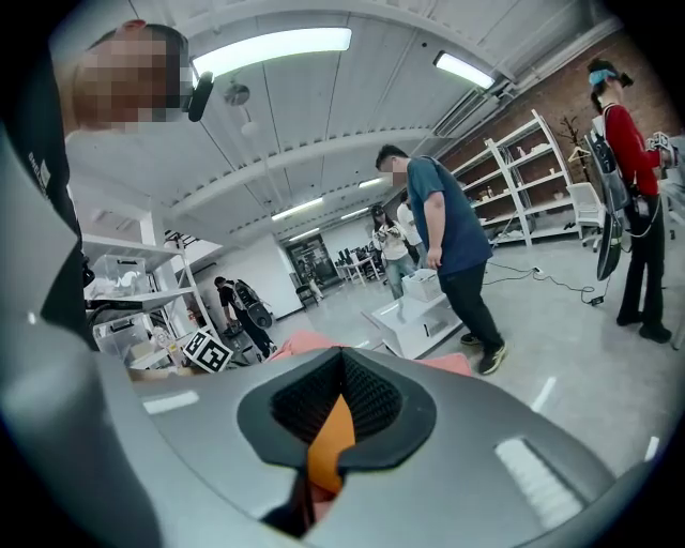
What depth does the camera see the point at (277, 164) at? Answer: approximately 2.01 meters
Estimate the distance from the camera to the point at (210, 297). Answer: approximately 4.08 meters
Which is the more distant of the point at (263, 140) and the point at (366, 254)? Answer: the point at (366, 254)
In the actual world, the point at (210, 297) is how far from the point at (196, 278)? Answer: approximately 0.75 meters
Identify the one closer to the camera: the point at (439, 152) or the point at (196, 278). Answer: the point at (439, 152)
